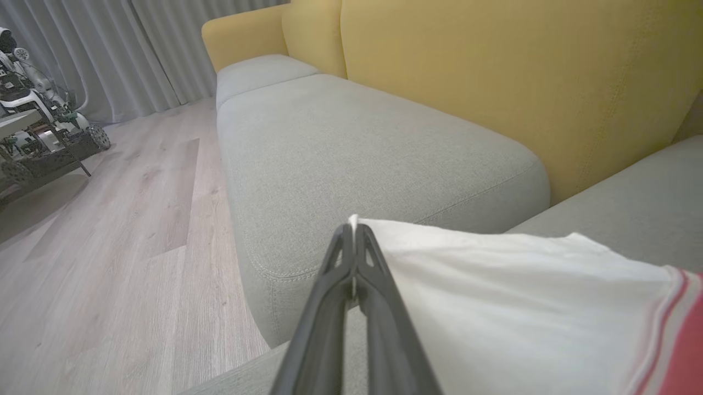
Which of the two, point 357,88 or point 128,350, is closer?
point 128,350

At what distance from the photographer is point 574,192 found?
0.500 metres

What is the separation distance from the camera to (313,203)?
0.417 metres

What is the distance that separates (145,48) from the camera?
8.256ft

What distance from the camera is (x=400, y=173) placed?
44.0 cm

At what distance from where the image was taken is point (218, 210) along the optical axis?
1.103 m

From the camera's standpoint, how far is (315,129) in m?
0.625

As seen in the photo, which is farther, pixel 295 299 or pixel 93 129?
pixel 93 129

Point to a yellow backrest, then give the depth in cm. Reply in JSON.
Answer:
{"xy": [494, 72], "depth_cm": 54.9}

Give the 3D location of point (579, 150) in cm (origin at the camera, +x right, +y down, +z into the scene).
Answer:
(40.4, -10.5, 46.3)

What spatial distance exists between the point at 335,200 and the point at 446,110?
1.591ft

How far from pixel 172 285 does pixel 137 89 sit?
2.892 meters

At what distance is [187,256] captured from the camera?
2.970 ft

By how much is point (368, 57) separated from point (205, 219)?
0.905 metres

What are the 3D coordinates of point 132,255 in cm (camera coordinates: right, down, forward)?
(-80.6, 17.0, 95.9)

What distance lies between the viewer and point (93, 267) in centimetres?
93.7

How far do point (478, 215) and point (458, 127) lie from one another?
22.8 centimetres

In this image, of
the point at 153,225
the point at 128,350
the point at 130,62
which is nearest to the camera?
the point at 128,350
